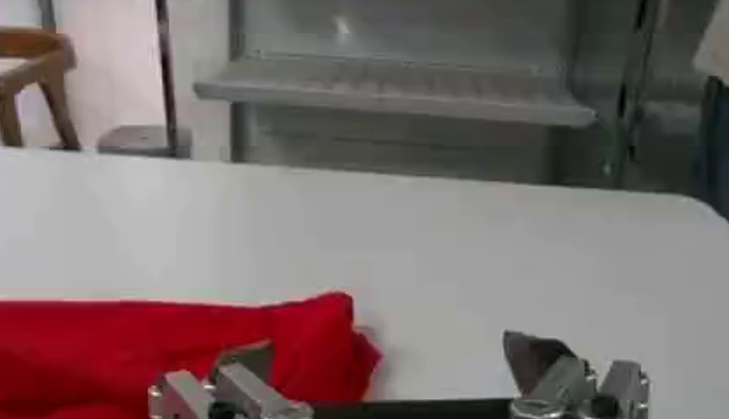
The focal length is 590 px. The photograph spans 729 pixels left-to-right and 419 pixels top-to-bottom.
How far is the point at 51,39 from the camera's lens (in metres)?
1.721

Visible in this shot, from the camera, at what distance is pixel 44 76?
1521 mm

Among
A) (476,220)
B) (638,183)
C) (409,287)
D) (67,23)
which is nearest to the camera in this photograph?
(409,287)

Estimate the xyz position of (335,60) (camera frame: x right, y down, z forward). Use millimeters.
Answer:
(-78, -403, 1605)

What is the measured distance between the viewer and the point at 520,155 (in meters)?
1.647

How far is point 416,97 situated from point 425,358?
3.304 feet

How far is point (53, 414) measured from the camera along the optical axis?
292 millimetres

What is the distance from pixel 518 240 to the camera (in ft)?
1.654

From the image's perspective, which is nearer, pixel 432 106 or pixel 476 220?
pixel 476 220

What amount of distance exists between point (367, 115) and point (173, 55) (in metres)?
0.584

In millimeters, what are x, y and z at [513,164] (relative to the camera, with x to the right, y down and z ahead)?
(425, -127, 1658)

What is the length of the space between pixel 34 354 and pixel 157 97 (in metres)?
1.786

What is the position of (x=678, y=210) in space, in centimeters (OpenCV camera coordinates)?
(32.1, 0.1, 58.4)

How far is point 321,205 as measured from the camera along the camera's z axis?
0.558 metres

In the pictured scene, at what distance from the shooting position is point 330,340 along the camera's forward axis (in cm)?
32.3

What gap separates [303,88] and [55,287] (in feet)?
3.194

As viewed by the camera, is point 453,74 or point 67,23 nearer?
point 453,74

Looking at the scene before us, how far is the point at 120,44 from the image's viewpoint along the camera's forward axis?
192.9 centimetres

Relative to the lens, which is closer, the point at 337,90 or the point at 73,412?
the point at 73,412

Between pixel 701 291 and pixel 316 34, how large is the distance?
135.5cm

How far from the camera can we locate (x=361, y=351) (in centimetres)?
33.1

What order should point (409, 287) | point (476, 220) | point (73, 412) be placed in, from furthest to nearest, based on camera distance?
1. point (476, 220)
2. point (409, 287)
3. point (73, 412)

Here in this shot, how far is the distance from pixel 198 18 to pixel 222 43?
178 mm
